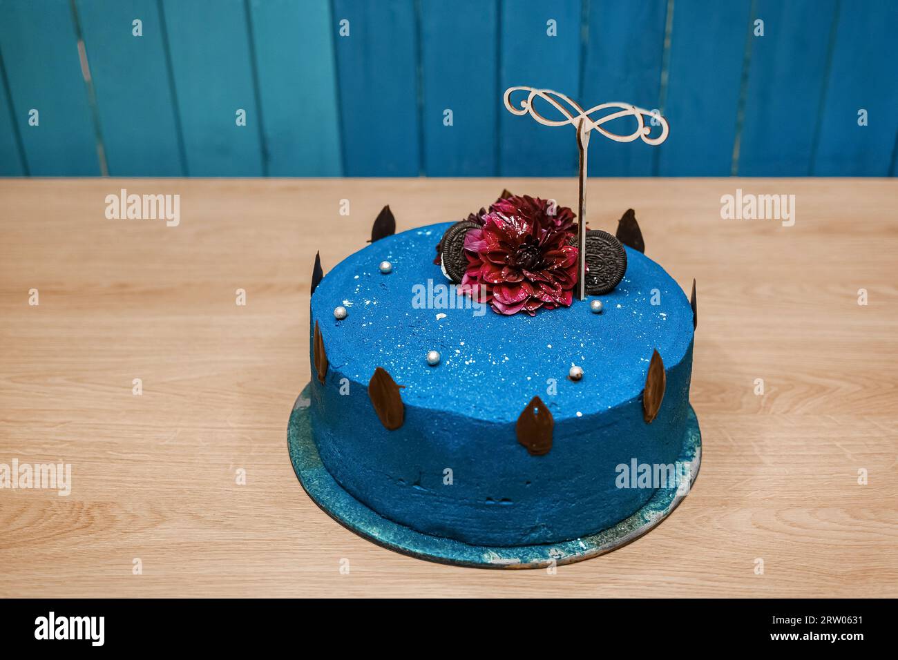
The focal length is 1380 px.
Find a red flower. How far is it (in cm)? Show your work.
Location: (521, 257)
Opposite edges: (493, 309), (550, 206)
Apparent span = sqrt((550 - 493)^2 + (309 - 206)^2) = 118 px
Physical span: about 7.9 cm
Depth = focal length * physical span / apparent span = 1380 * 7.9 / 118 = 92.4 cm
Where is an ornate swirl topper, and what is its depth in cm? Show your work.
Location: (584, 139)
Opposite edges: (564, 94), (586, 295)
Apparent span = sqrt((586 - 564)^2 + (295 - 94)^2) = 202 px
Physical span: about 13.3 cm
Depth = focal length * physical span / apparent span = 1380 * 13.3 / 202 = 90.9 cm
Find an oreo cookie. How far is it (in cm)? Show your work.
Location: (604, 261)
Opposite edges: (600, 229), (604, 293)
Apparent span = sqrt((604 - 600)^2 + (293 - 229)^2) = 64 px
Physical span: about 4.4 cm
Depth = focal length * physical span / apparent span = 1380 * 4.4 / 64 = 94.9 cm
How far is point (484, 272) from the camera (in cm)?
92.3
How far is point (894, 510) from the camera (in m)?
0.917
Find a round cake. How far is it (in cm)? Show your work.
Location: (493, 396)
Opposite edges: (313, 375), (687, 420)
Apparent span = sqrt((687 - 313)^2 + (420 - 375)^2) = 377 px
Physical span: about 24.3 cm
Depth = focal length * physical span / apparent span = 1380 * 24.3 / 377 = 88.9 cm
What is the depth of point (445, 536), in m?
0.893
